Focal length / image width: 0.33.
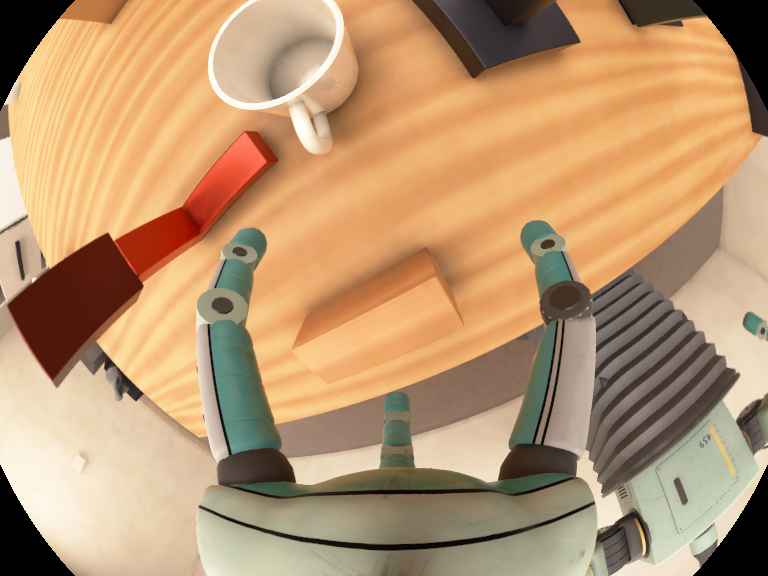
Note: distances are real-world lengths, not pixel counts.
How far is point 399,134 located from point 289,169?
0.348 ft

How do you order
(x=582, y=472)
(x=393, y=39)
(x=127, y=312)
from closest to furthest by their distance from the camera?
(x=393, y=39) < (x=127, y=312) < (x=582, y=472)

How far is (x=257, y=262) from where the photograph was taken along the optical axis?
0.343ft

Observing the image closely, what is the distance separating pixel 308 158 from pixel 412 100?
0.107 metres

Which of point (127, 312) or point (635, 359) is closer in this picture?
point (635, 359)

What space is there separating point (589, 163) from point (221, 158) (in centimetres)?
37.1

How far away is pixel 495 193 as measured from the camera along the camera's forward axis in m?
0.217

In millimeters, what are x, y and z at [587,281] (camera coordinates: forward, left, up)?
(261, -268, 9)

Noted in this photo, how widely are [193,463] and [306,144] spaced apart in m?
4.157

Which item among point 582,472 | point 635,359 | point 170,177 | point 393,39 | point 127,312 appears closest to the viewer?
point 393,39

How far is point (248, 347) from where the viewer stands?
0.212 feet

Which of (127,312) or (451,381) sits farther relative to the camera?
(451,381)

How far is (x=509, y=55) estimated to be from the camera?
0.402 feet

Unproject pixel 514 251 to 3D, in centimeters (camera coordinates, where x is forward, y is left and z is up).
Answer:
(24.6, -14.0, 3.9)

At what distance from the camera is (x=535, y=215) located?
0.225m

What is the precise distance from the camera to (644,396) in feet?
0.765

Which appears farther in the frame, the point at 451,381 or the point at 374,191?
the point at 451,381

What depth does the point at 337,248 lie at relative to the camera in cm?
25.1

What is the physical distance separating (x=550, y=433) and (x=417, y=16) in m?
0.286

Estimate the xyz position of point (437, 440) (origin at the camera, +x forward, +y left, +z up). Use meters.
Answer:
(1.681, -0.409, -1.167)

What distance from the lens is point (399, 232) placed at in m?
0.241

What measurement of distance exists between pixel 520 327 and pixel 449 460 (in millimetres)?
1702

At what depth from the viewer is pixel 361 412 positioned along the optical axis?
1.656m
